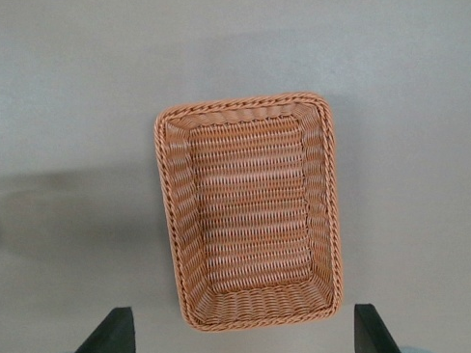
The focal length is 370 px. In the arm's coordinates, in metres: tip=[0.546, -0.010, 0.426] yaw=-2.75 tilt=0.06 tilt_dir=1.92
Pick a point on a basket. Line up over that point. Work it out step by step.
Basket: pixel (246, 164)
Where the gripper would land: (260, 168)
Gap right in the picture: about -0.022 m
Gap up in the picture: about 0.006 m
Picture right, in the arm's axes = (cos(yaw), sin(yaw)) = (cos(-2.75), sin(-2.75)) = (-0.924, -0.382)
Picture up, in the arm's axes = (-sin(yaw), cos(yaw)) = (0.382, -0.924)
Move = gap right * picture right + gap up * picture up = -0.022 * (-0.924, -0.382) + 0.006 * (0.382, -0.924) = (0.023, 0.003) m
Target = tip + move = (0.546, -0.010) + (0.023, 0.003) = (0.569, -0.007) m
Distance to move = sqrt(0.023^2 + 0.003^2) = 0.023 m
Lined up already (within 0.02 m)? 0.023 >= 0.02, so no
